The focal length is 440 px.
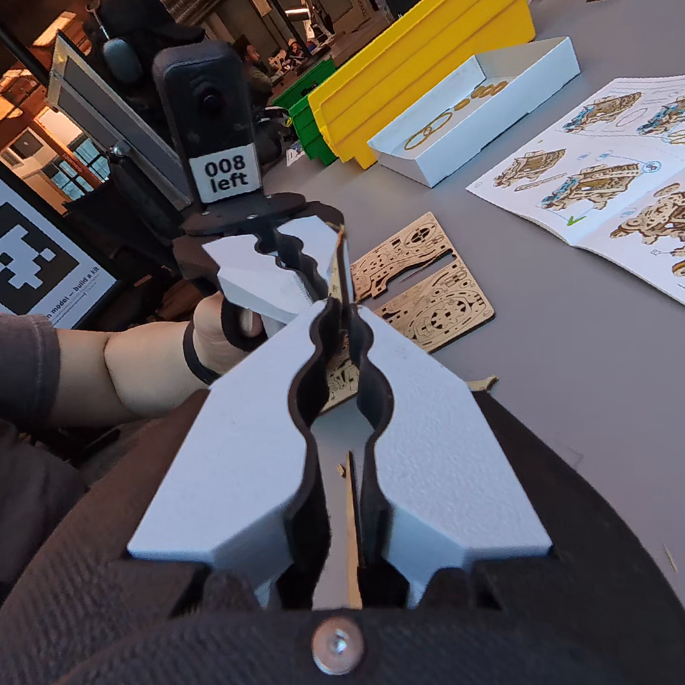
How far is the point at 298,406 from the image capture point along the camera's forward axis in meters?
0.096

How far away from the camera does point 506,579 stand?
60mm

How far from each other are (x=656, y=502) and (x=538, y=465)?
0.320ft

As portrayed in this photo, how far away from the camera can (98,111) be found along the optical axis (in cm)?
78.8

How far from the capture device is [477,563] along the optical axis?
63mm

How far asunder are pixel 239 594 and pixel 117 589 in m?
0.017

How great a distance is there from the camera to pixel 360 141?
574 mm

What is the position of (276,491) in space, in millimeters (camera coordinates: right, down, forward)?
(-11, 25, 73)

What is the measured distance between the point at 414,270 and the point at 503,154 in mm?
144

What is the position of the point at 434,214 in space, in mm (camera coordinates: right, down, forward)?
(81, -111, 379)

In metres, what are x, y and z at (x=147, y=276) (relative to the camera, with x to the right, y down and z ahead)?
(-1.162, -0.397, 2.628)

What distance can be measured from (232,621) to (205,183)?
0.256 metres

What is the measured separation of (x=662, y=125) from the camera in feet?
0.852

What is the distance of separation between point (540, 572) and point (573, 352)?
0.161m

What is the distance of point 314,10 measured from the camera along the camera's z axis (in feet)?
13.652

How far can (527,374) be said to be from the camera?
0.677 ft

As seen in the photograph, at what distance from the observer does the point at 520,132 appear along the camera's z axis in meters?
0.388

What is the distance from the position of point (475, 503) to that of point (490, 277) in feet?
0.736
